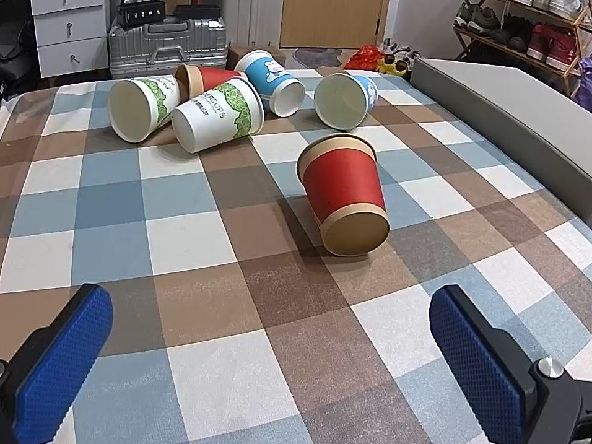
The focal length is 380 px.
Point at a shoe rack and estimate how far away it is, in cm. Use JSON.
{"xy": [571, 70], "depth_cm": 106.0}
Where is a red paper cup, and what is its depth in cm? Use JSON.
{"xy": [337, 168], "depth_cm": 29.2}
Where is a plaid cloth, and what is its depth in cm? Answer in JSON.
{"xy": [269, 399], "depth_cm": 19.1}
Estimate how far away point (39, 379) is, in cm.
6.3
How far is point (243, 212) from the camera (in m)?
0.328
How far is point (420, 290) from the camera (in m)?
0.266
